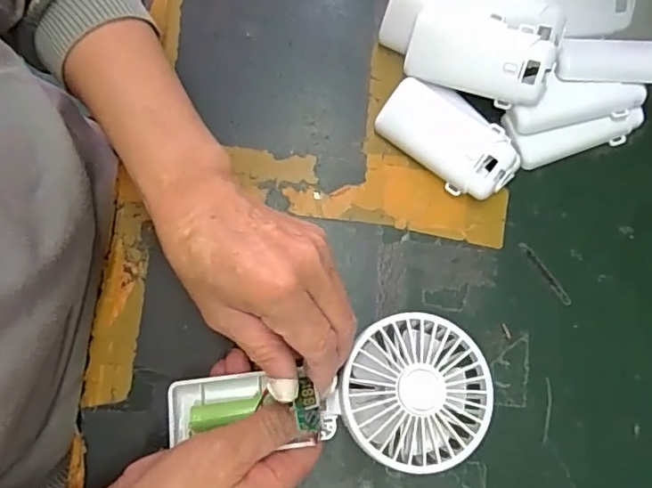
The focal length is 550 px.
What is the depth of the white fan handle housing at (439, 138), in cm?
38.0
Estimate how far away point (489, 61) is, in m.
0.36
